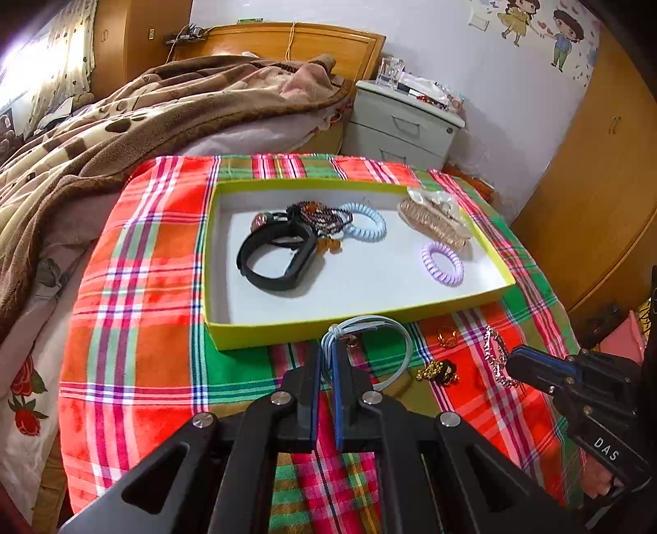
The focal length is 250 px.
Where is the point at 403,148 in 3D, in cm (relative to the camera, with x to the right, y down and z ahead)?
(28.5, -48.5, 79.6)

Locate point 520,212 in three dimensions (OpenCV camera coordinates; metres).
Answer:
(1.133, -0.405, 1.100)

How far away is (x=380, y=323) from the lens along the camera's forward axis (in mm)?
139

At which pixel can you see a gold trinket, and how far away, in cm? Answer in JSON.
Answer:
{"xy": [439, 371], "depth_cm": 16.4}

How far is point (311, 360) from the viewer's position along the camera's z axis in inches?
4.03

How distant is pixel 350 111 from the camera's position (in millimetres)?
775

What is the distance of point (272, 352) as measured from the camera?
15.8cm

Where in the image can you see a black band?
[279,258]

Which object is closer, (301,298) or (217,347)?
(217,347)

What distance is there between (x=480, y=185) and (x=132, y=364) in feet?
4.358

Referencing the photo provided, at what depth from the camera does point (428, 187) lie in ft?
1.164

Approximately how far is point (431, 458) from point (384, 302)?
0.145 meters

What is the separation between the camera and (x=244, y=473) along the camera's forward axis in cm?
4.7

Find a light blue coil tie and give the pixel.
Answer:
(365, 222)

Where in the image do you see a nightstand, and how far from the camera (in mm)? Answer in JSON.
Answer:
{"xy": [403, 123], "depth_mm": 727}

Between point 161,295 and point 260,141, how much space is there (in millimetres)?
449

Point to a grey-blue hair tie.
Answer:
(396, 329)

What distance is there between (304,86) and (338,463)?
35.23 inches

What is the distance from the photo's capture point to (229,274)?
7.35 inches

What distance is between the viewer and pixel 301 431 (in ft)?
0.227

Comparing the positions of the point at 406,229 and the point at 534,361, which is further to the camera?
the point at 406,229

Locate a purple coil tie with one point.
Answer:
(443, 263)

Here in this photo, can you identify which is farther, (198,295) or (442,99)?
(442,99)
